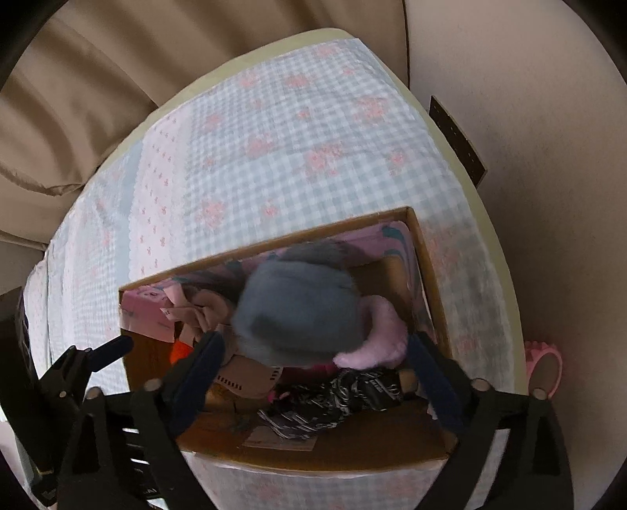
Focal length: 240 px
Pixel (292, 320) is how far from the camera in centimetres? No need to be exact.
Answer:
The depth is 14cm.
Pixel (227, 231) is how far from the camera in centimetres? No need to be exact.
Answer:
The depth is 30cm.
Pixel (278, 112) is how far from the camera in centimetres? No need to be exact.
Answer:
The depth is 31cm.
